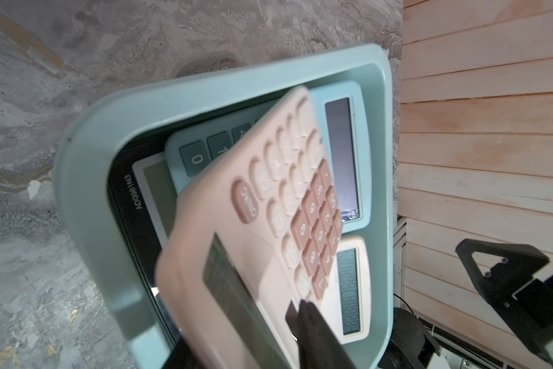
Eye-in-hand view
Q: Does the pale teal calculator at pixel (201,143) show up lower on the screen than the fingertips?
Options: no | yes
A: no
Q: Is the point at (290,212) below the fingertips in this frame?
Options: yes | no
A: no
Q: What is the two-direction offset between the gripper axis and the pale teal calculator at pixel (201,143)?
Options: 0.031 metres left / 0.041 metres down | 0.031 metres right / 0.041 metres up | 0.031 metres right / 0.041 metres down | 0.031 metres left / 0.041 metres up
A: 0.031 metres left / 0.041 metres up
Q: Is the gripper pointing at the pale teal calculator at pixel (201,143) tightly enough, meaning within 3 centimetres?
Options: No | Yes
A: No
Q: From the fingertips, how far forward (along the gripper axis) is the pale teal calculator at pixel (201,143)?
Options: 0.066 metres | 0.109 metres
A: 0.066 metres
